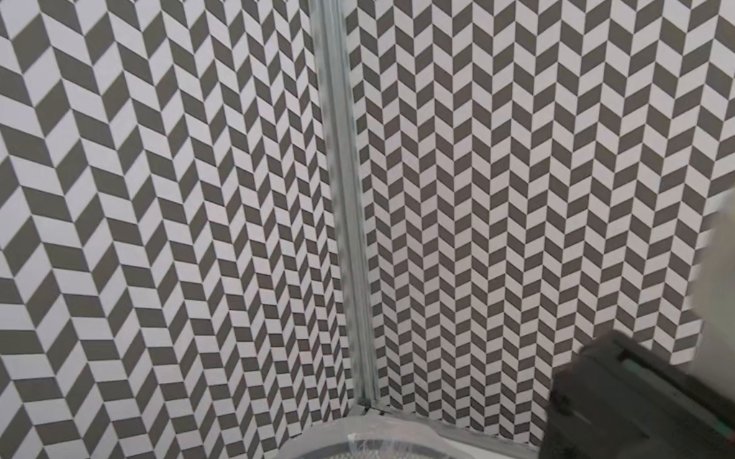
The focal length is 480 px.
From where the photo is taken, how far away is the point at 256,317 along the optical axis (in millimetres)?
568

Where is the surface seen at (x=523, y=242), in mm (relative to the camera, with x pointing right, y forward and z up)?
(210, 621, -18)

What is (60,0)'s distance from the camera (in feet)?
1.165

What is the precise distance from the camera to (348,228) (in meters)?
0.695

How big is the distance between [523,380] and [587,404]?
2.056 ft

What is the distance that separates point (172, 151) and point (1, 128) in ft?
0.427

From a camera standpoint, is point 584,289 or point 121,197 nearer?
point 121,197

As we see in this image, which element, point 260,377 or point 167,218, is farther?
point 260,377

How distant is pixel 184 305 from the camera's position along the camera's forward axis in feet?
1.564

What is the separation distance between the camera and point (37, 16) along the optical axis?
0.344 m

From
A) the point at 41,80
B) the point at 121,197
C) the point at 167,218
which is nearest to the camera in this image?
the point at 41,80

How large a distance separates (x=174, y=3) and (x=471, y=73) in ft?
1.059

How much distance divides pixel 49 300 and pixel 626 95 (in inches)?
22.22

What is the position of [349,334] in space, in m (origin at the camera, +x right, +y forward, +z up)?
(-0.022, 0.763, -0.159)

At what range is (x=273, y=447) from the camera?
0.623 metres

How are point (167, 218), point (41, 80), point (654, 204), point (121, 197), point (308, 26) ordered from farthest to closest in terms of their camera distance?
point (308, 26) > point (654, 204) > point (167, 218) > point (121, 197) > point (41, 80)

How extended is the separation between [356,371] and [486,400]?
21.2 cm

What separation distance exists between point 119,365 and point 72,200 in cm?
13.6

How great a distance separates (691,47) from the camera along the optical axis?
0.470 m

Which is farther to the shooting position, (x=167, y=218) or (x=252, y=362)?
(x=252, y=362)

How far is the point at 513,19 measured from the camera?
21.02 inches

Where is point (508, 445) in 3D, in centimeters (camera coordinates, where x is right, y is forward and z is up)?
(21.8, 70.8, -30.9)

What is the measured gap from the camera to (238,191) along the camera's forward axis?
0.521 meters
